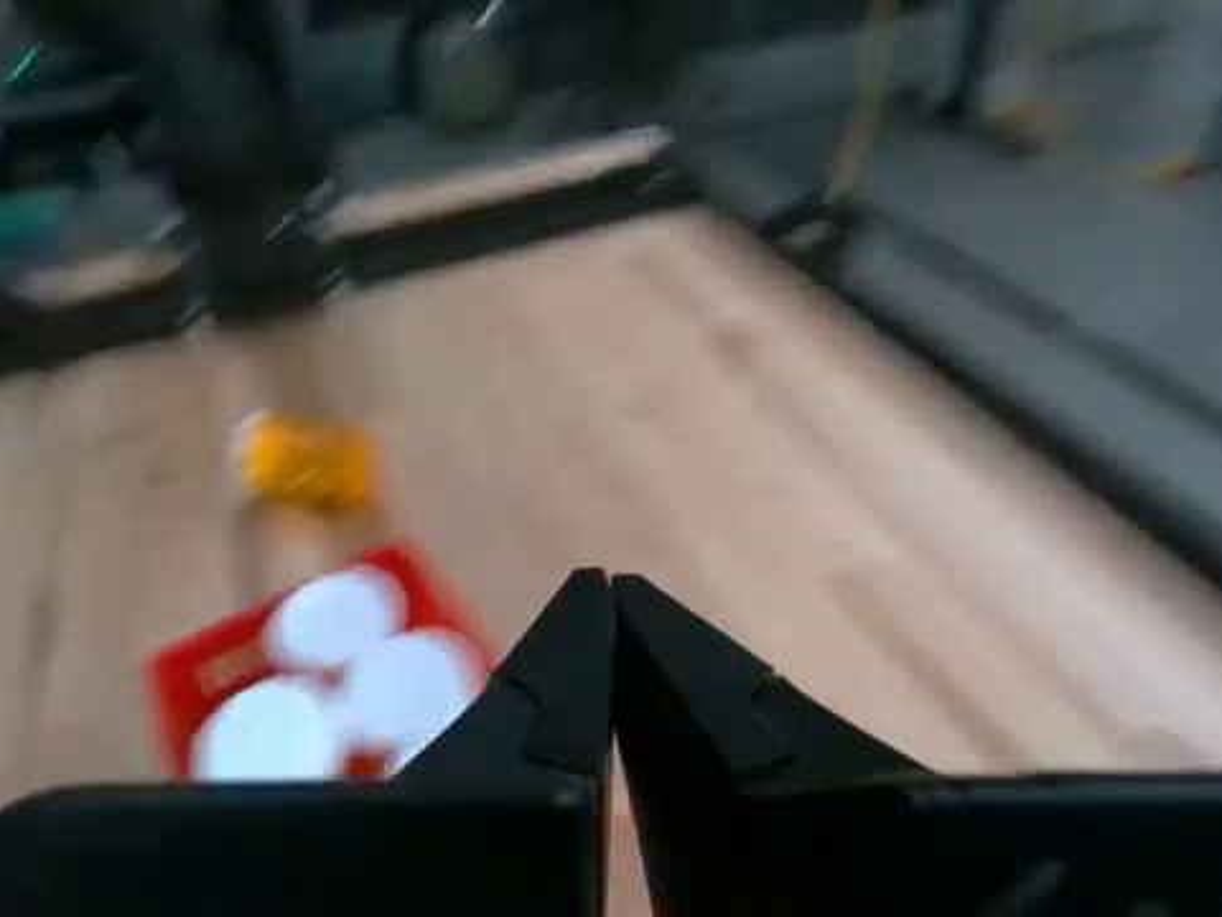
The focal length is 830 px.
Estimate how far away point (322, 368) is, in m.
0.570
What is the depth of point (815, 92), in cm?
336.6
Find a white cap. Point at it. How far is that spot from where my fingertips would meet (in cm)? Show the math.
Where the fingertips would meet: at (622, 600), depth ~ 10.9 cm
White cap: at (268, 737), depth ~ 26.5 cm
Forward = object depth - fingertip depth = 26.5 - 10.9 = 15.6 cm
Right of the fingertips ~ -9.9 cm
Down from the fingertips ~ 7.1 cm
Total distance = sqrt(forward**2 + right**2 + down**2) = sqrt(15.6**2 + (-9.9)**2 + 7.1**2) = 19.8 cm
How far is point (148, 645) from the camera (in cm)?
39.4
